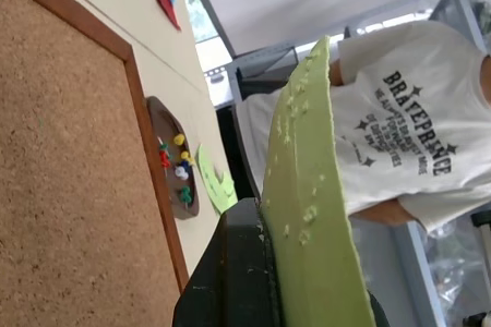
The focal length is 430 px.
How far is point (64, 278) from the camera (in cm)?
16.8
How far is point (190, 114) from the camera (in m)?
0.48
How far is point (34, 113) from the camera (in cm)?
17.6
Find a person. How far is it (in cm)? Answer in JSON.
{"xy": [417, 135], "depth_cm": 90.4}
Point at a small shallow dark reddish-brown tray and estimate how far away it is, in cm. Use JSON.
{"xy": [169, 148], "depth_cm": 35.3}
